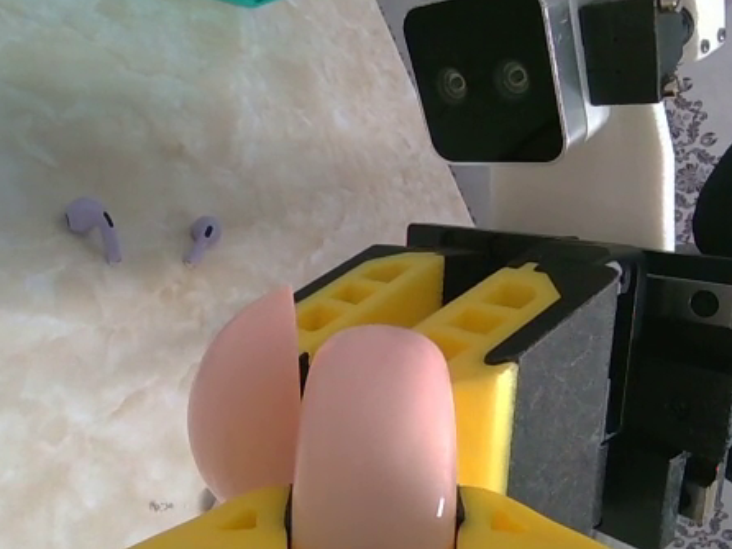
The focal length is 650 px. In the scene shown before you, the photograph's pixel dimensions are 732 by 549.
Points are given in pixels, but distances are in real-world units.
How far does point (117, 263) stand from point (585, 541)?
0.269 meters

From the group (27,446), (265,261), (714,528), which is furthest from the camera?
(714,528)

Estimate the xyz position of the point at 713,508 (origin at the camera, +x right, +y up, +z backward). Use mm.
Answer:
(80, -54, -145)

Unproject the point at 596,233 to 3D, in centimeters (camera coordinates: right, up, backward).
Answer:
(6.1, 1.1, -17.0)

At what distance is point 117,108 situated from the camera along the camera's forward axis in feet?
1.115

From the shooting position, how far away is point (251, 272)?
37.9cm

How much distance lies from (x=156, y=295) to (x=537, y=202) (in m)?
0.206

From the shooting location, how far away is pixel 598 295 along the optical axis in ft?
0.401

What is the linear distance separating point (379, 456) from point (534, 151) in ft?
0.337

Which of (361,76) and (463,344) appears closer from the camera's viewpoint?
(463,344)

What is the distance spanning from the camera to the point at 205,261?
0.352m

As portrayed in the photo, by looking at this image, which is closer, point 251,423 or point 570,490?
point 251,423

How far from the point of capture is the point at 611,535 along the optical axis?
0.149 metres

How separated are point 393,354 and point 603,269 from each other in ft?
0.221

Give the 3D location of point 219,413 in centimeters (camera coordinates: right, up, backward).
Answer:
(-2.3, -2.2, -10.2)

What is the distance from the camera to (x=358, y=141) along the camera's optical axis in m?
0.545

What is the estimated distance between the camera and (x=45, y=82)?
30.8 centimetres

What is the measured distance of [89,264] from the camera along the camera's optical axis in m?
0.292

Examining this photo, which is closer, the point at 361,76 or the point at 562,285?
the point at 562,285

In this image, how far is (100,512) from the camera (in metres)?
0.253

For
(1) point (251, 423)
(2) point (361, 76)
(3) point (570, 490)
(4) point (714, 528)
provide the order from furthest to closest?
(4) point (714, 528) > (2) point (361, 76) > (3) point (570, 490) > (1) point (251, 423)

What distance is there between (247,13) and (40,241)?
27.1cm

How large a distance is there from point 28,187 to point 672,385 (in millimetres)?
264
